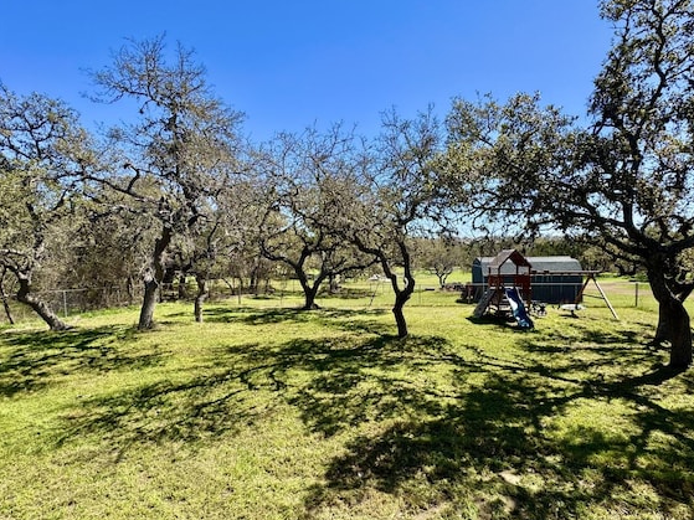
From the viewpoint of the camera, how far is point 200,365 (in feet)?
23.5

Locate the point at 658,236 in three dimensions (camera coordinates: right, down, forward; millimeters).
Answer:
(8057, -603, 8738)

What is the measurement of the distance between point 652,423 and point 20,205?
1268cm

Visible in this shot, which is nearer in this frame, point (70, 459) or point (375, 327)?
point (70, 459)

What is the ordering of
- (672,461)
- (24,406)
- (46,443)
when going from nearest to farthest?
(672,461) → (46,443) → (24,406)

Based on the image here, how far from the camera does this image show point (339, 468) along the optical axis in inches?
136

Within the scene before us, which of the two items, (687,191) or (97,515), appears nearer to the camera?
(97,515)

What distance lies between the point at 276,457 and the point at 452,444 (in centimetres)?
196

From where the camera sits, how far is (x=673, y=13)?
532 centimetres

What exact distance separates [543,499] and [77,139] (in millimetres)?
11750

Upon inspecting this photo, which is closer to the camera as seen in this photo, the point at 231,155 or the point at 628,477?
the point at 628,477

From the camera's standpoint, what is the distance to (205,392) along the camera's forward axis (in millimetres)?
5635

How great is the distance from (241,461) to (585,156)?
664 centimetres

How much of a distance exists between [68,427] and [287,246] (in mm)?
12859

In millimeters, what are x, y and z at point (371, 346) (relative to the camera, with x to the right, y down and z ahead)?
(635, 2204, 8655)

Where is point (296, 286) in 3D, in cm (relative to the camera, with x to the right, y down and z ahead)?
(-543, 284, 3712)

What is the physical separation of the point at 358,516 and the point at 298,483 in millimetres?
712

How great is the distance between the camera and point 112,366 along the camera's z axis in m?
7.16

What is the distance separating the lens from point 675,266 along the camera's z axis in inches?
304

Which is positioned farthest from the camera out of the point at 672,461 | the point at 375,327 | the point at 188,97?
the point at 375,327

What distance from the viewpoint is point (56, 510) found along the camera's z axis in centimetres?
293

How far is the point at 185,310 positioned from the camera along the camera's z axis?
1558 cm

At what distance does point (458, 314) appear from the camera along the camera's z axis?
45.7 feet
